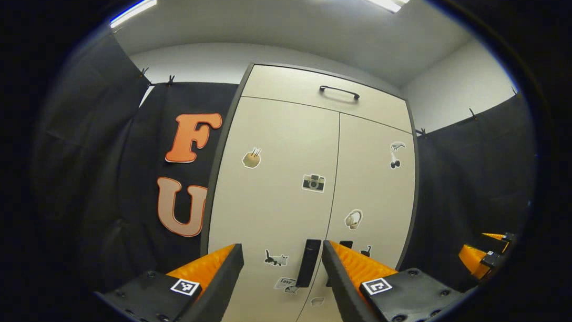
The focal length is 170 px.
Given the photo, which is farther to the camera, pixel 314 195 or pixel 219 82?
pixel 219 82

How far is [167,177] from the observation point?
0.680 meters

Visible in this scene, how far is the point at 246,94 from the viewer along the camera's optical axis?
1.308 feet

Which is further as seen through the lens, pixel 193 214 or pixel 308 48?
pixel 308 48

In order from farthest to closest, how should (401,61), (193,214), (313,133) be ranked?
(401,61)
(193,214)
(313,133)

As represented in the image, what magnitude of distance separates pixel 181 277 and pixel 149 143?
36.14 inches

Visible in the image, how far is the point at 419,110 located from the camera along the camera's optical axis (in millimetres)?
1466

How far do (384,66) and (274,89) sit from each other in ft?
7.018

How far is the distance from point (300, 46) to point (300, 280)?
2.283 metres

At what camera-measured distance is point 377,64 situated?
1.600m

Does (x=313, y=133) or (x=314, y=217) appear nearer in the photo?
(x=314, y=217)

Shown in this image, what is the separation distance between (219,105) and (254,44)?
1397 millimetres

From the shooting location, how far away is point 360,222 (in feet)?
1.088

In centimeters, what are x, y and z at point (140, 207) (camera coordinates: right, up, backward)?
(-75.6, -26.2, -59.8)

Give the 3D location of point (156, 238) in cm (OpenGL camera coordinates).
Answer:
(-68.9, -45.9, -60.7)

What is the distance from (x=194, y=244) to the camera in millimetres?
646

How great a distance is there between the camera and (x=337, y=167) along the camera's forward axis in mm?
362

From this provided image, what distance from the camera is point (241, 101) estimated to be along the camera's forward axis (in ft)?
1.280

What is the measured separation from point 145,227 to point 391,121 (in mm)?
1201

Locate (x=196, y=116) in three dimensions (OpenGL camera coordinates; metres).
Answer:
(-0.483, 0.282, -0.791)

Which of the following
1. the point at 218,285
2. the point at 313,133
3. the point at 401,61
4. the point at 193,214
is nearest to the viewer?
the point at 218,285

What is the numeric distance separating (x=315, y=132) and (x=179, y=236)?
827mm

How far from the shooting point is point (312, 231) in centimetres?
32.2
